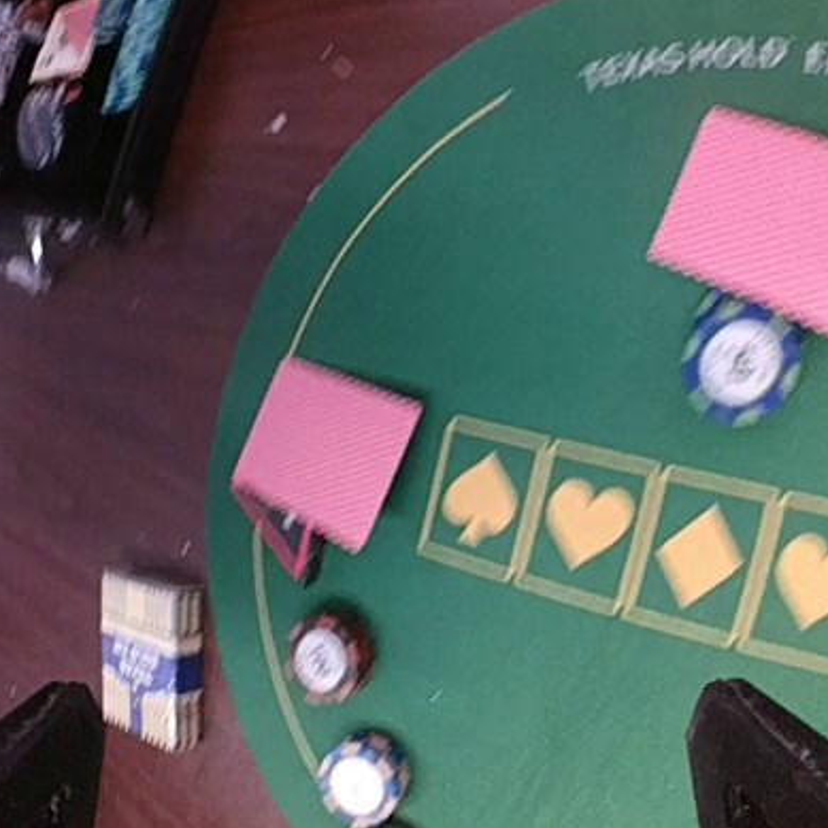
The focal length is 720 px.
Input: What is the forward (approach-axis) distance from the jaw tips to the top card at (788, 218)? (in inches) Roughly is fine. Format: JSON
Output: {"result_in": 6}
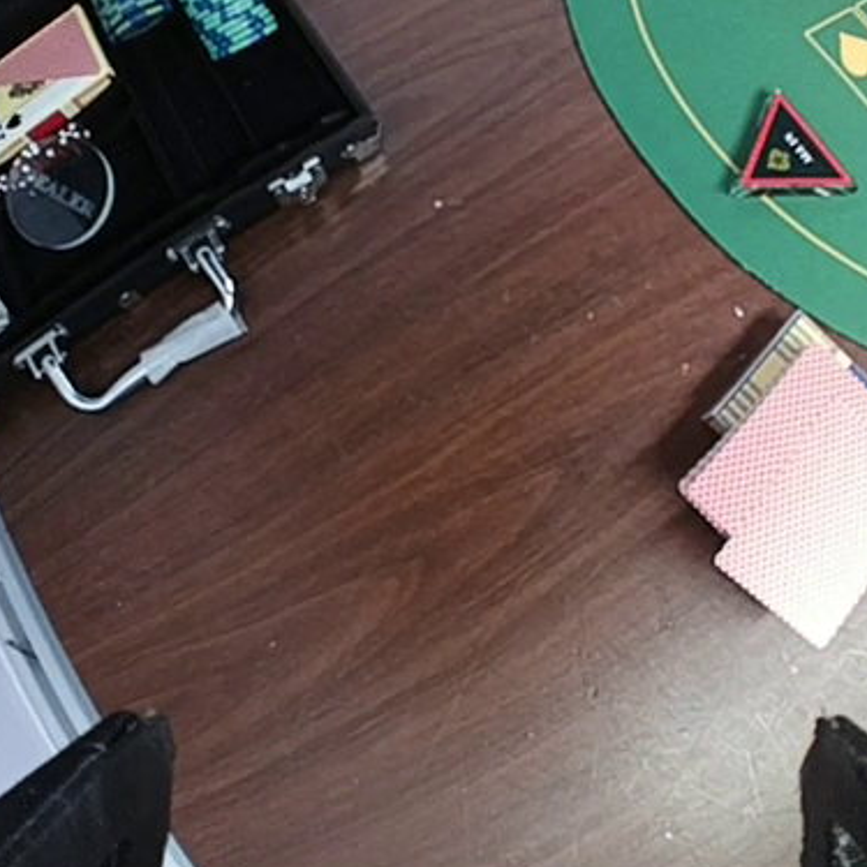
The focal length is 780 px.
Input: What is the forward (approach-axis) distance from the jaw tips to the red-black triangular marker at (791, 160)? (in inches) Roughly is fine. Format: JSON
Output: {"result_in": 12}
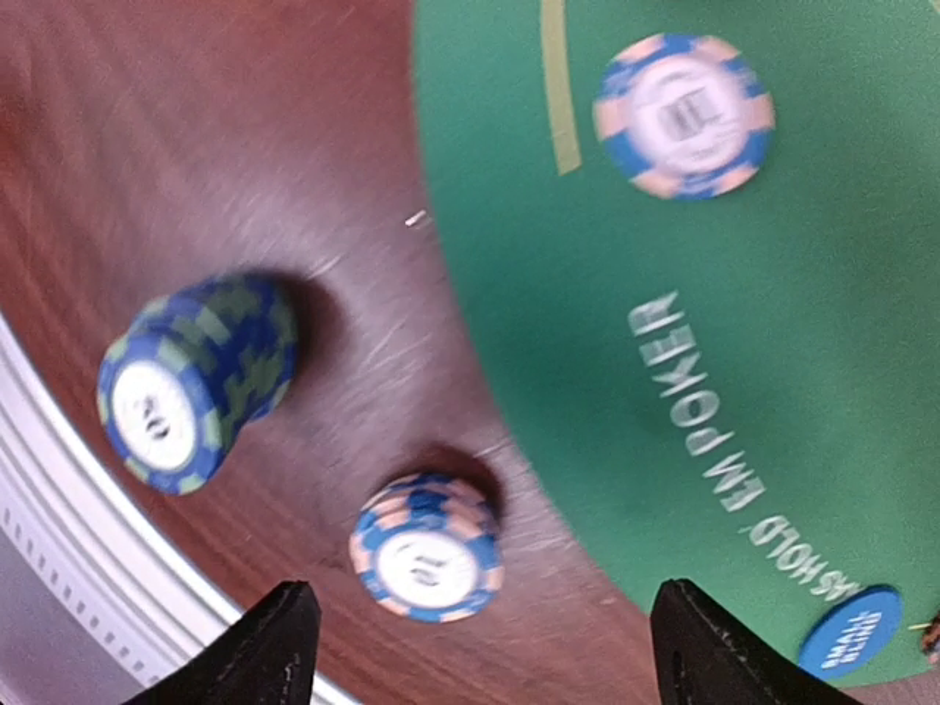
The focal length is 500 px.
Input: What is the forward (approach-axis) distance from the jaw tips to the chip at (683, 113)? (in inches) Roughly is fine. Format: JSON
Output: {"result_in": 2}
